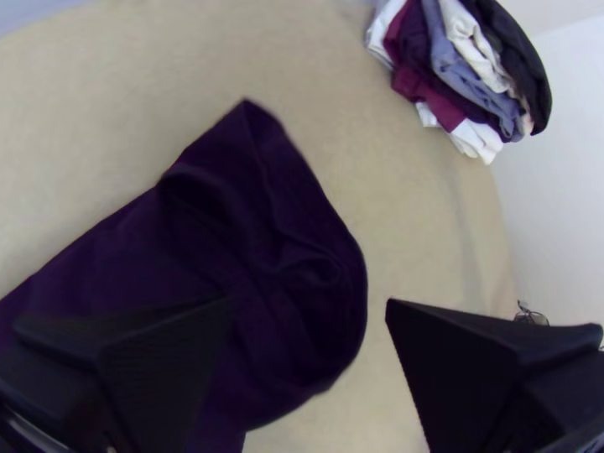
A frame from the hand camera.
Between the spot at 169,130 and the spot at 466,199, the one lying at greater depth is the spot at 466,199.
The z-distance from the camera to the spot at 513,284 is 586 mm.
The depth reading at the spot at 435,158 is 411 mm.
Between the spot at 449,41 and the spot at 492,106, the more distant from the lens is the spot at 492,106.
